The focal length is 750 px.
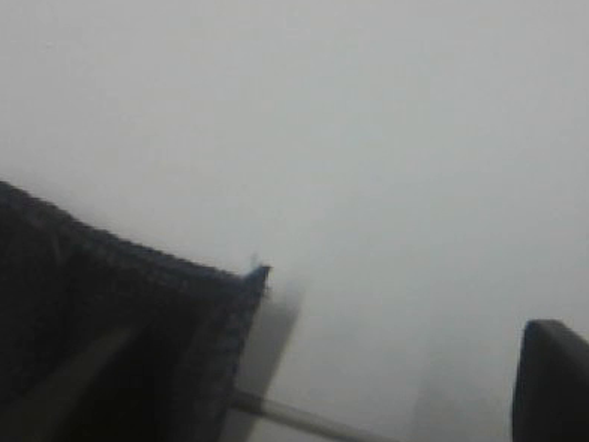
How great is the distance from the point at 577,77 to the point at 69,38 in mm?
128

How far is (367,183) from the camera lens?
164 mm

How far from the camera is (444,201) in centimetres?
16.3

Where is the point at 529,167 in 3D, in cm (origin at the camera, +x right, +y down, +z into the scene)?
(5.5, -1.3, 17.2)

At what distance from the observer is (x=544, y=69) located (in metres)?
0.19

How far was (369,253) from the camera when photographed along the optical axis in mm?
154

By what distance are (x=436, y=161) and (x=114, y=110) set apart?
0.241 feet

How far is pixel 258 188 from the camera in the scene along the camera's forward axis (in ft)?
0.53

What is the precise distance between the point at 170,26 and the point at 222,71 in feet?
0.07

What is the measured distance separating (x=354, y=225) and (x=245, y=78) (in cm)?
4.8

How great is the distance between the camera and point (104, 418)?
98 millimetres

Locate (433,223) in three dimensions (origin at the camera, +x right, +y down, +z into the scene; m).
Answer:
(0.030, 0.001, 0.160)

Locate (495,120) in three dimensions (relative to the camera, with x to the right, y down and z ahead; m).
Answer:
(0.049, -0.024, 0.179)

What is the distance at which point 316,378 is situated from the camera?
139 millimetres

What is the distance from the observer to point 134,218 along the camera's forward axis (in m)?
0.15

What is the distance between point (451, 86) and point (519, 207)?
38 mm

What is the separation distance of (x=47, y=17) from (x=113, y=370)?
0.11 meters

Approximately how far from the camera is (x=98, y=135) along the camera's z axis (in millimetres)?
164
